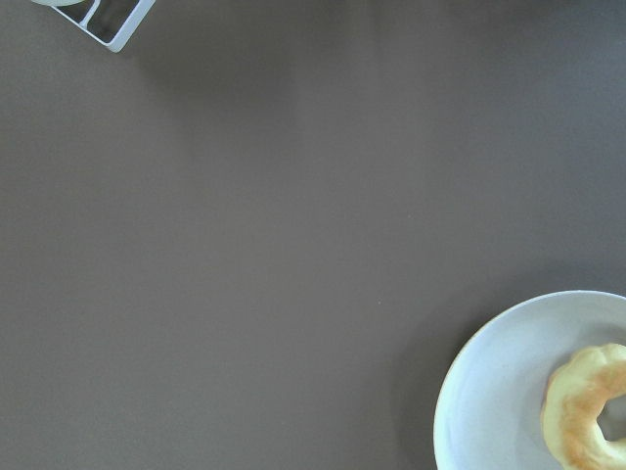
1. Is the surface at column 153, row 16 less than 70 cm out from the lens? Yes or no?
yes
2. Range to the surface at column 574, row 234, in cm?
33.3 cm
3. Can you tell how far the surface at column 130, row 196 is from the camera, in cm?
33.4 cm
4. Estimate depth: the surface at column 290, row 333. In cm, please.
33.7 cm
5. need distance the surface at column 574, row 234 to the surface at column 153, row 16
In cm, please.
34.6 cm
